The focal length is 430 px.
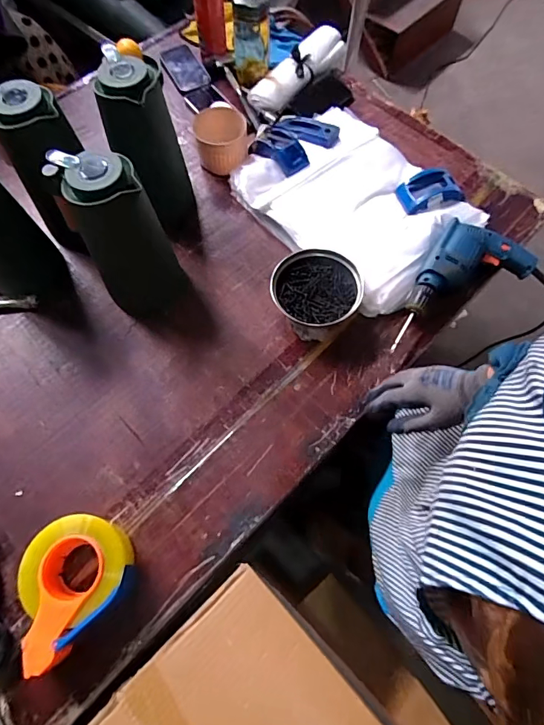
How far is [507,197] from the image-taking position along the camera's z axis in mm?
866

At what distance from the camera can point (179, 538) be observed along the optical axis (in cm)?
61.1

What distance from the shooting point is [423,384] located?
0.532 m

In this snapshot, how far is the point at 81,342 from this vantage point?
2.415 ft

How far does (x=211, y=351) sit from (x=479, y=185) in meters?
0.661

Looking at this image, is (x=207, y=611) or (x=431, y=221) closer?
(x=207, y=611)

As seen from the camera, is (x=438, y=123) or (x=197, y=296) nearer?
(x=197, y=296)

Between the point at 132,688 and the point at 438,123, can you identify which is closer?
the point at 132,688

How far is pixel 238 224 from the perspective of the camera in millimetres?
837

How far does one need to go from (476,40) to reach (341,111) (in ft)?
6.047

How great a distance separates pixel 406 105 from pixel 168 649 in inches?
87.93

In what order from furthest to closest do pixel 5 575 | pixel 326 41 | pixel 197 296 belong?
pixel 326 41, pixel 197 296, pixel 5 575

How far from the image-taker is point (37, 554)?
55.3 centimetres

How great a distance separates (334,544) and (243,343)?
0.733 metres

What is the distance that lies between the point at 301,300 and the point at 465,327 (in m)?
0.962

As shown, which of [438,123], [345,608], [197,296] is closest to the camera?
[197,296]

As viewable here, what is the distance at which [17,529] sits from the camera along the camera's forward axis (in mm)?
613

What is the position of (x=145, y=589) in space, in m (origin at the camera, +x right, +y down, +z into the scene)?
(-0.176, 0.315, 0.591)

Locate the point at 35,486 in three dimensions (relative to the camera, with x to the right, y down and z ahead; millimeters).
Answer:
(-353, 185, 636)

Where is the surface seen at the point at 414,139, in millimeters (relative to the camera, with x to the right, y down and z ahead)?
(312, -486, 928)

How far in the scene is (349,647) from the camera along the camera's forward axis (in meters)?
0.841

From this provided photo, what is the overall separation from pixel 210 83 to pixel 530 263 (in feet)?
2.636

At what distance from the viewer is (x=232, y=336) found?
2.426 ft
